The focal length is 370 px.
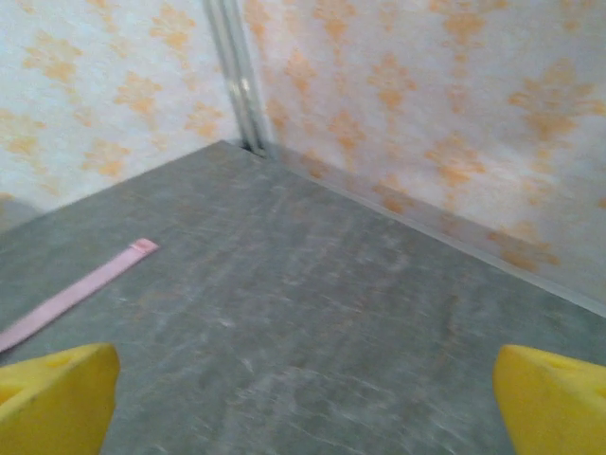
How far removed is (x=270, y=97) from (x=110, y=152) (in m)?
0.23

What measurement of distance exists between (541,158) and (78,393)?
302 millimetres

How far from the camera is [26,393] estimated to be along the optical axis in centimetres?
6.6

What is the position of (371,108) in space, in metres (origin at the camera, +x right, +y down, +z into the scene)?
(0.066, -0.119, 0.379)

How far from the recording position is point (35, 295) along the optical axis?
0.32m

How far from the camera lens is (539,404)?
0.254 feet

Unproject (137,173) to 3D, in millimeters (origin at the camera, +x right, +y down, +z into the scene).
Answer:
(-236, -70, 514)

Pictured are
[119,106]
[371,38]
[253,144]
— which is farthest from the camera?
[253,144]

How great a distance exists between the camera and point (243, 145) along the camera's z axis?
594 mm

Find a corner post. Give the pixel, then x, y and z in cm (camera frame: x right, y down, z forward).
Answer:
(237, 81), at (-10.0, -20.5, 52.9)

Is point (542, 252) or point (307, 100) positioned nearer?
point (542, 252)

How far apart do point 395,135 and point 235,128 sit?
0.978 ft

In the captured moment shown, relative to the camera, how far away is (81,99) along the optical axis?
0.44 metres

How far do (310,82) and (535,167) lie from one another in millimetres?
264

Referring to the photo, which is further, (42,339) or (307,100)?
(307,100)

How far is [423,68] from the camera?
0.31 meters

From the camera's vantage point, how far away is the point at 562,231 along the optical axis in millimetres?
280

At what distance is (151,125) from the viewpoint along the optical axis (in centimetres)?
50.2
